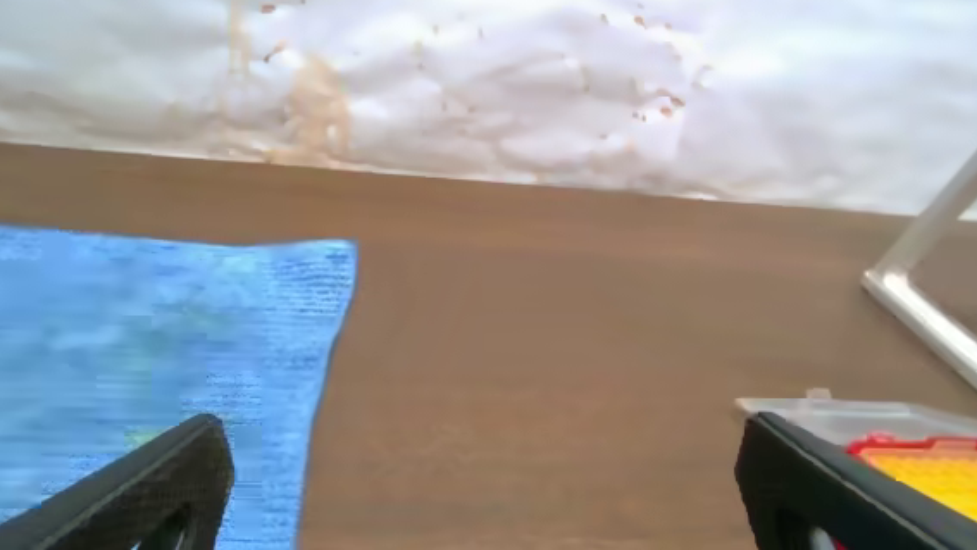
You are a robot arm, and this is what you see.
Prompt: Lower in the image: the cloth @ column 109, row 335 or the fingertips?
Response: the fingertips

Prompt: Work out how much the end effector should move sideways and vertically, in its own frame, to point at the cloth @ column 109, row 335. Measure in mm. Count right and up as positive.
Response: [-238, -132]

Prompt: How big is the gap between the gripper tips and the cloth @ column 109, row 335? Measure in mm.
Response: 335

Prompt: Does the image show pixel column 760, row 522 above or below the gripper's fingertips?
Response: below

